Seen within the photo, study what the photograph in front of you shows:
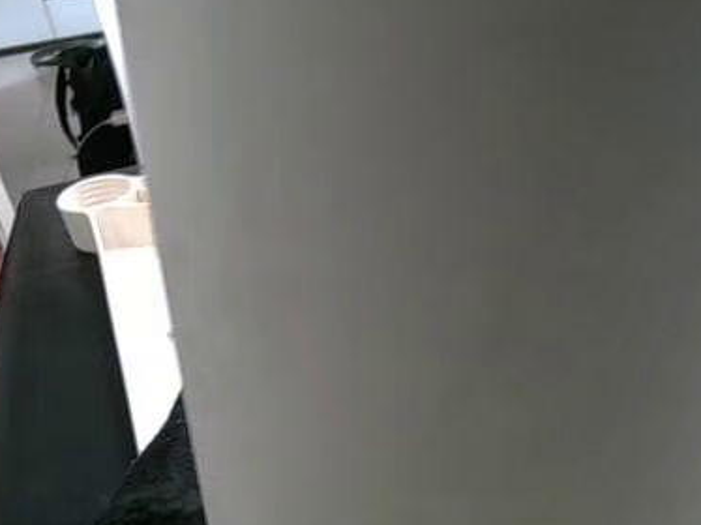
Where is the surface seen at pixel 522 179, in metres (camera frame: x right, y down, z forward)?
(0.010, -0.005, 0.043)

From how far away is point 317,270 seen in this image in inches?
1.91

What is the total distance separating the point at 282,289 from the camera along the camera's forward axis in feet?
0.165

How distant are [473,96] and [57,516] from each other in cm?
33.0

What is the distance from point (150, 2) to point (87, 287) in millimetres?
457

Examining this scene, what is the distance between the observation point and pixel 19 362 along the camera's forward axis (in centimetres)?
42.2

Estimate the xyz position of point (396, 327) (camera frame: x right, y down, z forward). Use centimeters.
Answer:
(0.3, 0.4, 4.8)

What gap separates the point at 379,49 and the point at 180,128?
16 millimetres

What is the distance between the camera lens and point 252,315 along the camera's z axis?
2.08 inches

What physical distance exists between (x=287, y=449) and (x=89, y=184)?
538 millimetres

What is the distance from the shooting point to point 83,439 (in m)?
0.361

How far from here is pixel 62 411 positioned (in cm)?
38.1

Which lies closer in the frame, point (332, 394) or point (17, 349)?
point (332, 394)

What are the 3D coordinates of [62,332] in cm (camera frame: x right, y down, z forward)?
(-16.7, 4.1, 44.1)

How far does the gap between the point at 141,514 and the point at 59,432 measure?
1.087 ft

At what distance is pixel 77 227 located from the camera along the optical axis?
51.9 cm

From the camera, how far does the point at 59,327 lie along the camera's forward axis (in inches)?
17.53

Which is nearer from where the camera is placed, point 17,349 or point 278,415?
point 278,415

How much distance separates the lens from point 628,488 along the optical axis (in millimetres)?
52
